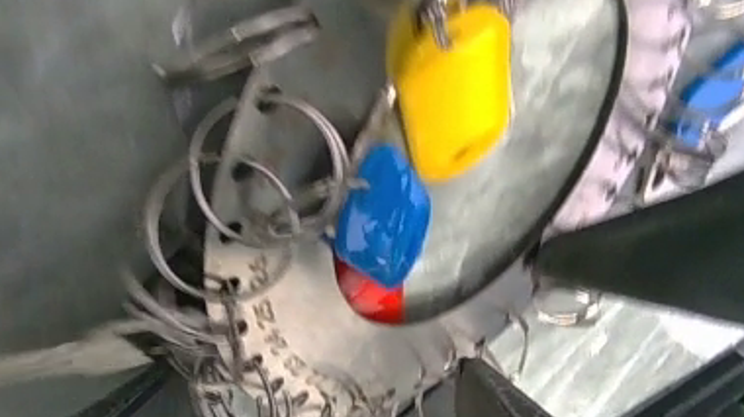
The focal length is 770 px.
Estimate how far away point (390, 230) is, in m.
0.140
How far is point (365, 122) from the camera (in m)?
0.137
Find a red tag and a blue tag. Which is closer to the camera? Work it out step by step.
Red tag: pixel (378, 302), depth ≈ 16.9 cm
Blue tag: pixel (386, 212), depth ≈ 13.8 cm
Compare the depths: 13.8 < 16.9
Closer: blue tag
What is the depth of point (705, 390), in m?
0.429
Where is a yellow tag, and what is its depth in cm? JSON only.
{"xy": [457, 87], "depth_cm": 13.0}
